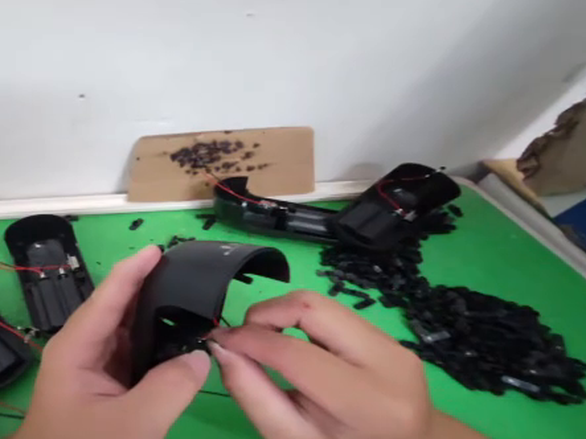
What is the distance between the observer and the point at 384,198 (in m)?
0.468

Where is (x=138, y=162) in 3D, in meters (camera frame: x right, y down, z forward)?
(-0.137, -0.073, 0.388)

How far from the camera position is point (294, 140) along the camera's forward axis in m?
0.440

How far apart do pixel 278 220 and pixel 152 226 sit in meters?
0.122

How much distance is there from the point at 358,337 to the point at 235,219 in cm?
22.2

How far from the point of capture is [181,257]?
18.2 centimetres

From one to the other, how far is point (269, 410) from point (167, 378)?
0.051 meters

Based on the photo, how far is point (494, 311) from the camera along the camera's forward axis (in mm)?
417

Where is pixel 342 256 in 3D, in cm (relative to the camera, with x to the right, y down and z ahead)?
(4.0, 4.3, 43.2)

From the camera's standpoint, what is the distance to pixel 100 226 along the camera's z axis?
385mm

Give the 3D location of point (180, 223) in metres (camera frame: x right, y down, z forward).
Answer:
(-0.101, 0.006, 0.412)

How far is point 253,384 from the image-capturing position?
0.206m

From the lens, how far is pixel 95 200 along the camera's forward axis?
40.8 centimetres

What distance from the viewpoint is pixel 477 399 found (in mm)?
358

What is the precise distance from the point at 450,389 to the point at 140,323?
0.253 meters

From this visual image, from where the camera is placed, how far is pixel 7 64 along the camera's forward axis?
269 mm
